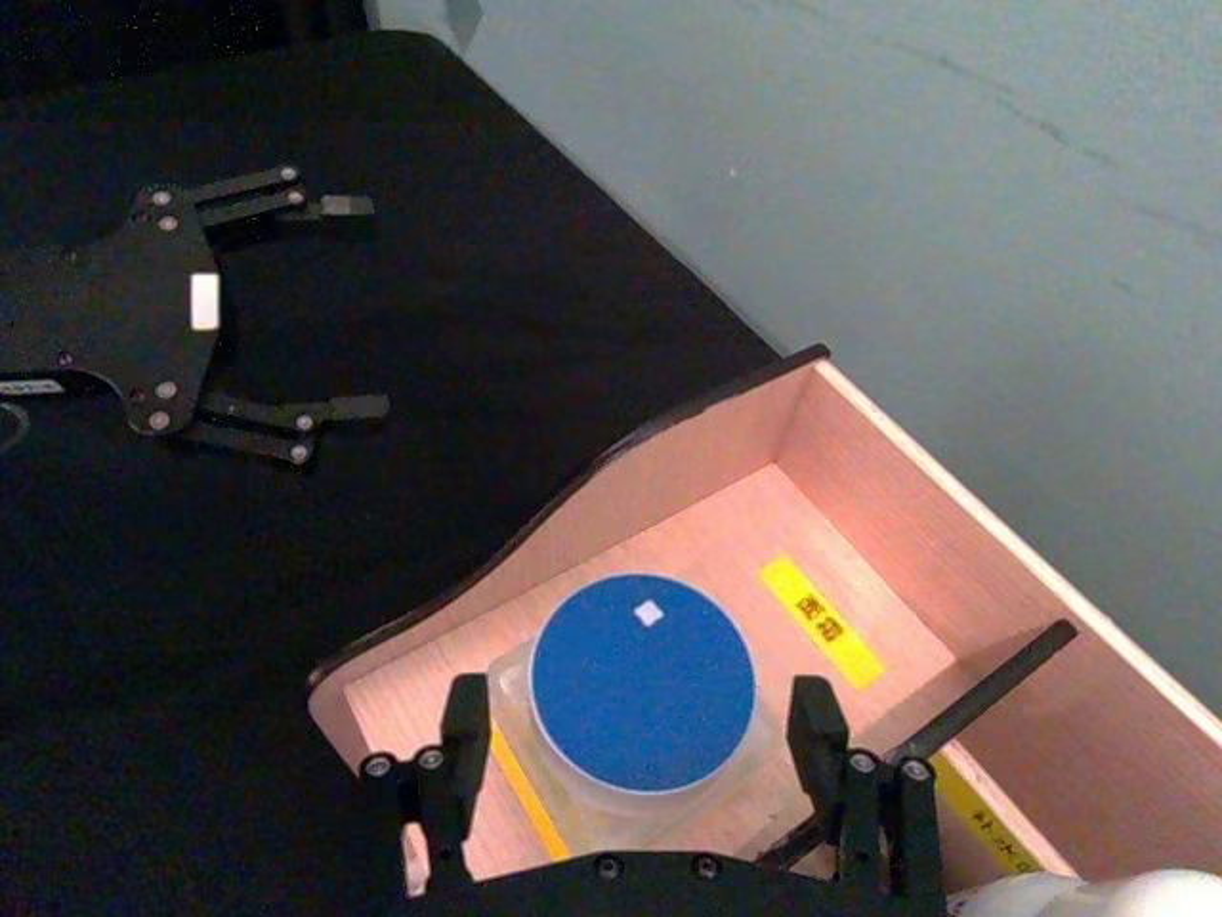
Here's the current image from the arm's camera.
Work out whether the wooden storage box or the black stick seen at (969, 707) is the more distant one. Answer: the wooden storage box
